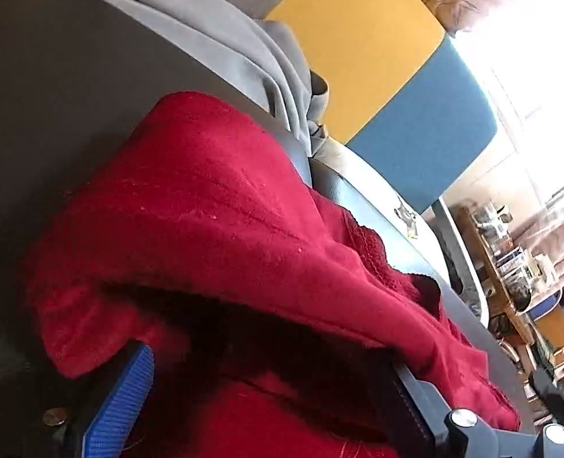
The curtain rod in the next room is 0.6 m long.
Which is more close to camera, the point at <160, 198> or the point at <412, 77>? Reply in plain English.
Going with the point at <160, 198>.
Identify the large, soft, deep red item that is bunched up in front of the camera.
It is a piece of red cloth, possibly a garment.
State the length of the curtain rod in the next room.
0.6 m
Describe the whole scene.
A bunched-up red cloth lies on a dark surface close to the camera, with parts of a gripper showing along the bottom edge. Behind it are some grey fabric and a yellow and blue panel. Cluttered shelves or a table and a bright, curtained area are at the right.
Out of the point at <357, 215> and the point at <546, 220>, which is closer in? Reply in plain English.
The point at <357, 215>, it seems.
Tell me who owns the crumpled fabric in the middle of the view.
I can't tell who owns the fabric from the photo.
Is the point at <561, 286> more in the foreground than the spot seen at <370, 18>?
no
